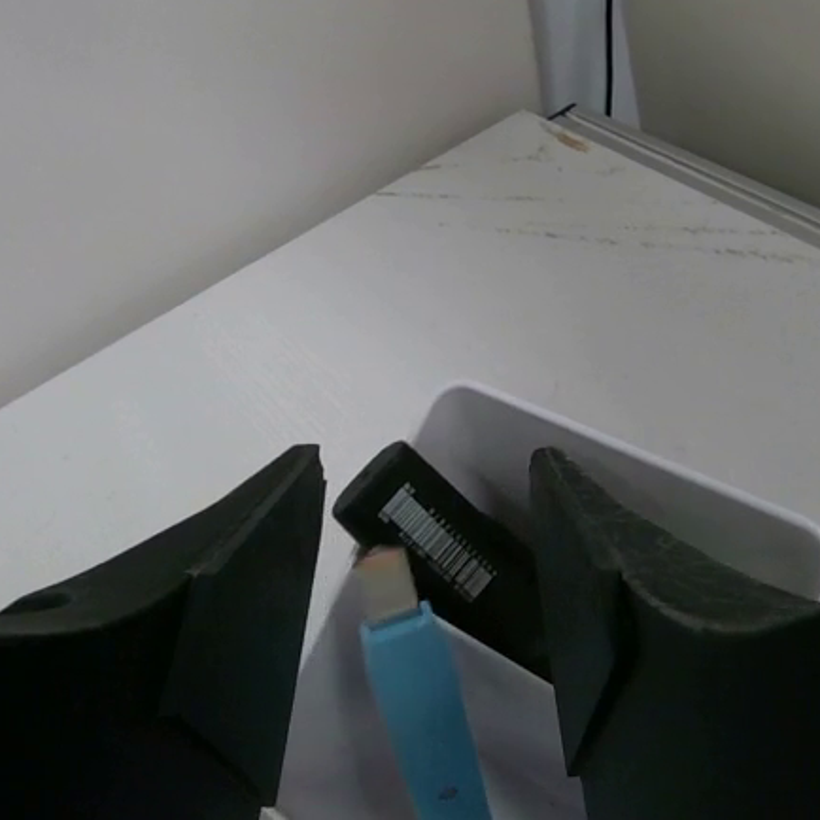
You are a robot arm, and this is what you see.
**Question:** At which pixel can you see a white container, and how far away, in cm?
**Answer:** x=656, y=490, 16 cm

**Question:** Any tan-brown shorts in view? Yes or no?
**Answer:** No

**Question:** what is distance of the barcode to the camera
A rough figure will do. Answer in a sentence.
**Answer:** The barcode sits about 17 cm away.

